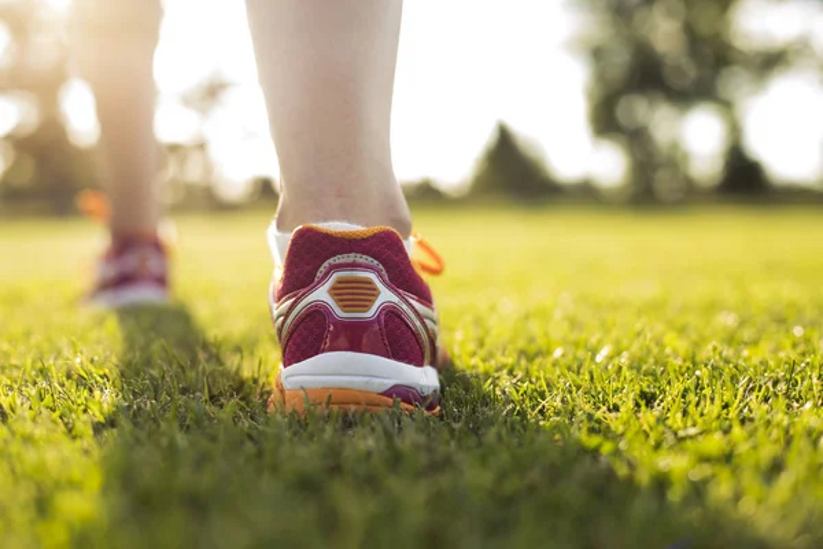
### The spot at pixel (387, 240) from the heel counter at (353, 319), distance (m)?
about 0.045 metres

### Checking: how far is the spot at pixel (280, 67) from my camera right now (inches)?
about 20.2 inches

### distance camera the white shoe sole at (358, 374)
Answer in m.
about 0.484 metres

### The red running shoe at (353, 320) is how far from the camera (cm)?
about 49.7 centimetres

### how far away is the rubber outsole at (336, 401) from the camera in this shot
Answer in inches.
about 18.9 inches

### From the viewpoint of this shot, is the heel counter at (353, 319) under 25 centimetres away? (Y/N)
N

